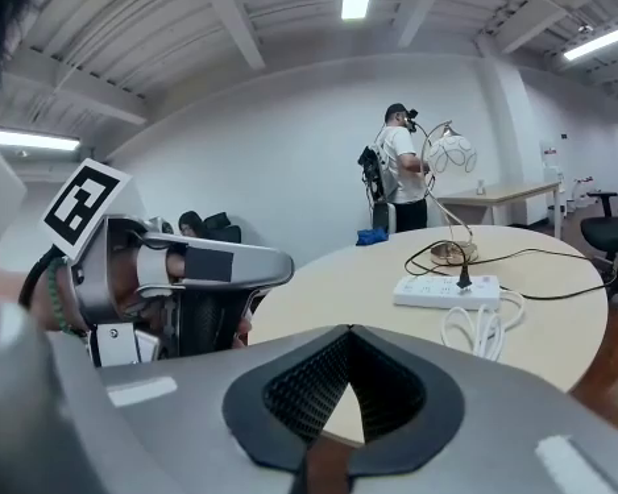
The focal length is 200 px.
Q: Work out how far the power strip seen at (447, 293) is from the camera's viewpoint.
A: 12.5 in
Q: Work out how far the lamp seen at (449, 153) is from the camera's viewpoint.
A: 14.1 in
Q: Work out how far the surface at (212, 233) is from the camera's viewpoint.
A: 81.7 in
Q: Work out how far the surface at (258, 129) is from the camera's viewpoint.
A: 78.6 in
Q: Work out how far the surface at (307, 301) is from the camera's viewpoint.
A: 22.1 in
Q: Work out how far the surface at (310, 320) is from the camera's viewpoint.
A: 17.9 in
